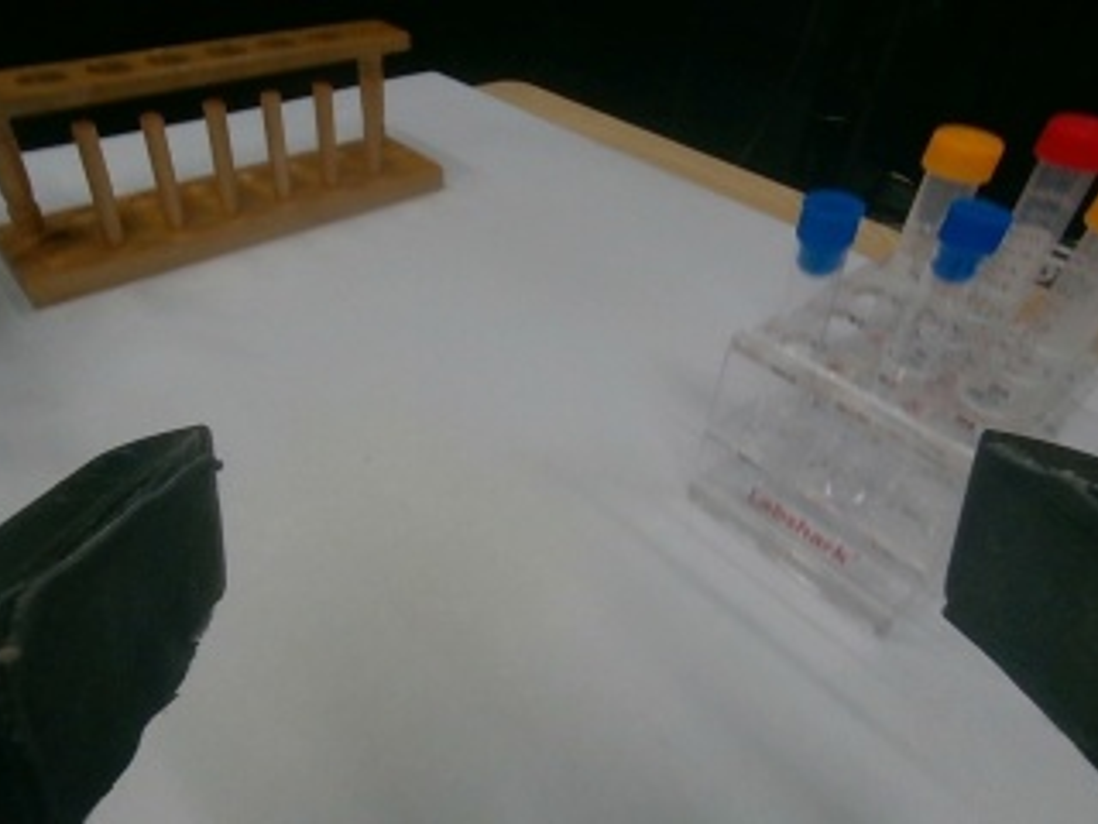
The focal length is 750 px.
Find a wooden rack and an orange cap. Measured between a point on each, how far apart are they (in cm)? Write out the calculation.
Wooden rack: pixel (77, 248), depth ≈ 36.5 cm
Orange cap: pixel (959, 159), depth ≈ 23.4 cm
Gap across the image ≈ 35.4 cm
Depth gap = 36.5 - 23.4 = 13.1 cm
Straight-line distance = √(gap across the image² + depth gap²) = √(35.4² + 13.1²) = 37.7 cm
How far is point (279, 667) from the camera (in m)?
0.215
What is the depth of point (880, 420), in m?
0.205
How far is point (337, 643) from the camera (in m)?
0.222
